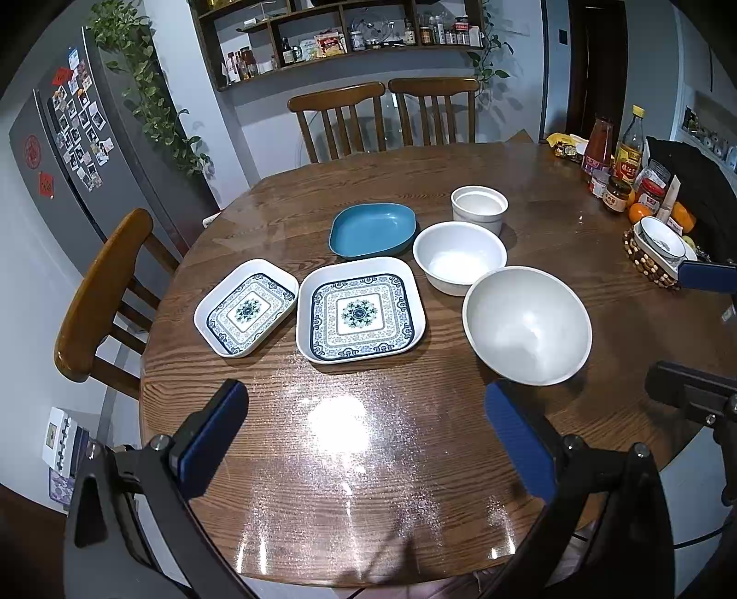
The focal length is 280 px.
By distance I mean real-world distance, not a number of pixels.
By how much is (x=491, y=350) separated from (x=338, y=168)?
22.22 inches

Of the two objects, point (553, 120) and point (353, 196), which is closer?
point (353, 196)

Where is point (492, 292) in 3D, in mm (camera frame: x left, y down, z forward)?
(-133, -9, 289)

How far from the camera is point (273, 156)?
1363 millimetres

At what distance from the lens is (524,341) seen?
0.279 meters

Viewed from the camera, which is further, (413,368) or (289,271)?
(289,271)

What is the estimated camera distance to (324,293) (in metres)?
0.370

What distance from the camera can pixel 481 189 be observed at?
0.389 meters

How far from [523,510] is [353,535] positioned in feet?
0.509

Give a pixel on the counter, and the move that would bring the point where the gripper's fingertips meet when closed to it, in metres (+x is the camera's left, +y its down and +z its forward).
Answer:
(321,506), offset (0.045, 0.155, 0.077)

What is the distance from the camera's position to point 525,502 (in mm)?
179

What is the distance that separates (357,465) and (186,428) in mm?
204

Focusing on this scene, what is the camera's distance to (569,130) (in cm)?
239.3

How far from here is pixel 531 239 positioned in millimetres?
391

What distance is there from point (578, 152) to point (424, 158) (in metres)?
0.437

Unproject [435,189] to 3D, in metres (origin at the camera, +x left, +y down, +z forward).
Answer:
(-0.126, -0.218, 0.514)

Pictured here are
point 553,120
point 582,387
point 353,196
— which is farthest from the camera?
point 553,120

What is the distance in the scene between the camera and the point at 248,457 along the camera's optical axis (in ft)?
0.801
